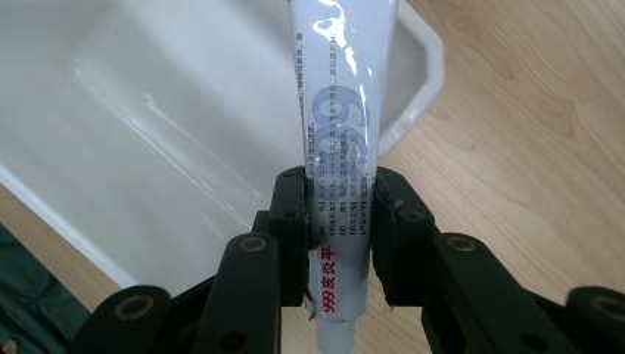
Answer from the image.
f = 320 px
Input: From the camera, how far is pixel (562,236)?
Output: 0.262 m.
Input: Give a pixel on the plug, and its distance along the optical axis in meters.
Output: Not in frame.
Input: What distance separates pixel (606,93) from the camera?
Output: 0.249 m.
Input: Depth reading at the bin @ (111,111)?
Output: 0.267 m.
